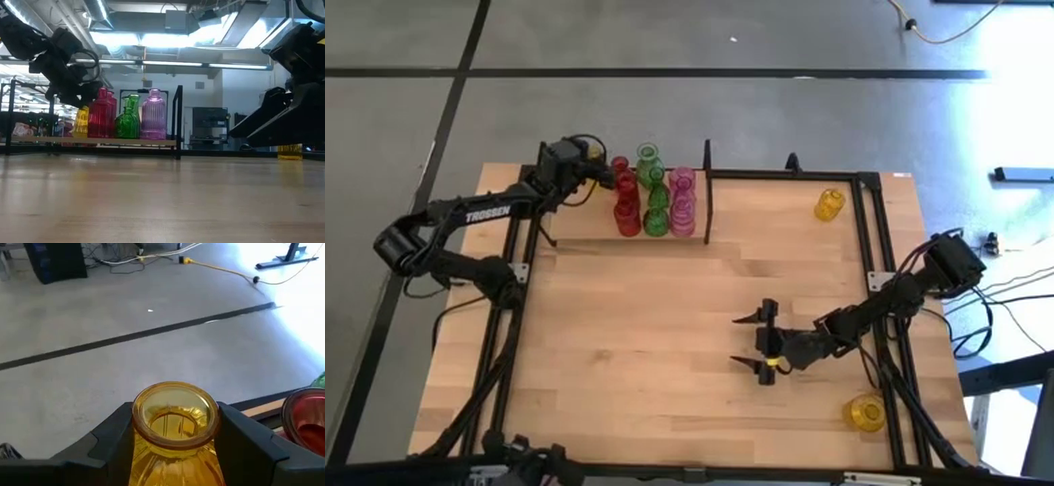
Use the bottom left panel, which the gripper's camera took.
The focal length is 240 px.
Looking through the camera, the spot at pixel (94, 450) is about 0.06 m away.
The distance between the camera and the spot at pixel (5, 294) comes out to 2.09 m.
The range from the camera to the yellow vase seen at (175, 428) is 0.10 m.
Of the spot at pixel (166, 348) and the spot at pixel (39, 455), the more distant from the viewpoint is the spot at pixel (166, 348).
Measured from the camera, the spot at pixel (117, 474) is 0.07 m away.
